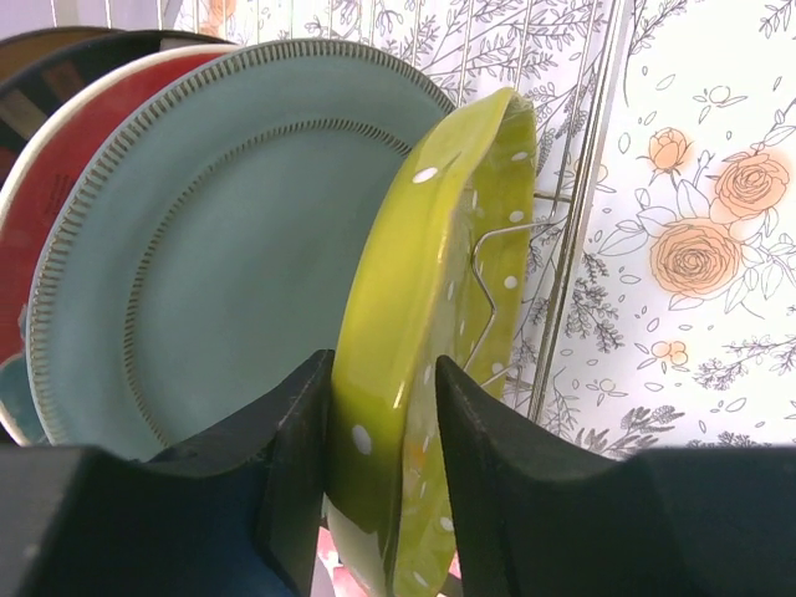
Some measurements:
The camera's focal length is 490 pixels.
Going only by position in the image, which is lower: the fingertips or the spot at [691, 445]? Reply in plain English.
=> The spot at [691, 445] is lower in the image.
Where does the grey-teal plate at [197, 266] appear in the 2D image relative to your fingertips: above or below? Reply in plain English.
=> In the 2D image, the grey-teal plate at [197, 266] is above the fingertips.
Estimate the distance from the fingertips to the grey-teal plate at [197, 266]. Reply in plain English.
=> The fingertips are 8.3 centimeters from the grey-teal plate at [197, 266].
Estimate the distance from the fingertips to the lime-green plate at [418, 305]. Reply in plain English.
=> The fingertips are 3.5 centimeters from the lime-green plate at [418, 305].
